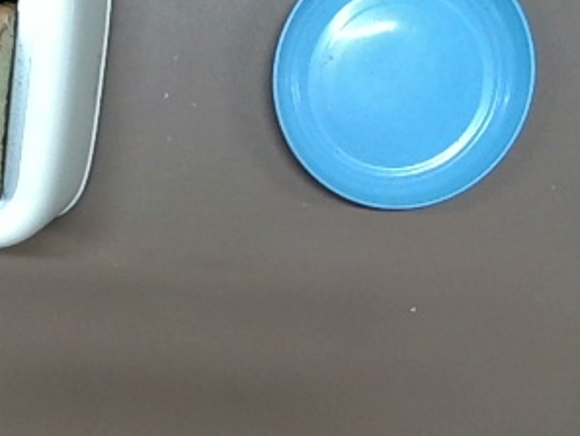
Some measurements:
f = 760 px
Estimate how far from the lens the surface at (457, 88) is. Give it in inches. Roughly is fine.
~24 inches
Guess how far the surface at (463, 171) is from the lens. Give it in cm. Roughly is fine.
~62 centimetres
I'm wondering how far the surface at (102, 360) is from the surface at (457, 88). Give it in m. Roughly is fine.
~0.36 metres
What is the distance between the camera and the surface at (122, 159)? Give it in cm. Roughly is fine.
~60 centimetres
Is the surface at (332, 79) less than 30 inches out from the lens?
Yes
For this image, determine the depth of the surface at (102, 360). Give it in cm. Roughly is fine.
~62 centimetres
